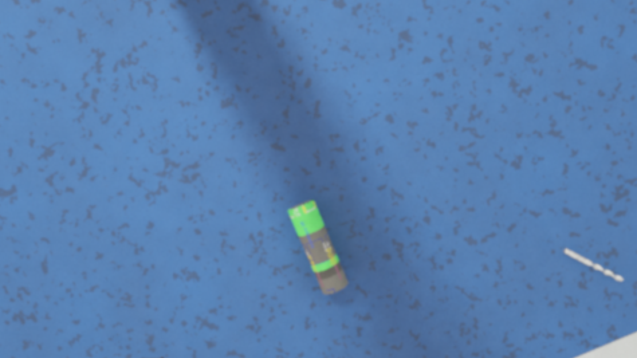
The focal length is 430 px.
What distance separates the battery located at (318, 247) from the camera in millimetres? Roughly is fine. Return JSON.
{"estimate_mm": 314}
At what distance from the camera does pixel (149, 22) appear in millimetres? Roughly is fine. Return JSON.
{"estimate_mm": 330}
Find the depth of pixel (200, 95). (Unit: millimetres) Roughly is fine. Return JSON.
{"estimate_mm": 332}
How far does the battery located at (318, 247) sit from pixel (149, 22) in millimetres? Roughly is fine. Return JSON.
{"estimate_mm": 211}
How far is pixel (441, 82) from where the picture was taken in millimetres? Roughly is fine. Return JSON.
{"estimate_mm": 322}
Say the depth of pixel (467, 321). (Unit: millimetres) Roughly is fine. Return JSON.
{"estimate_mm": 334}
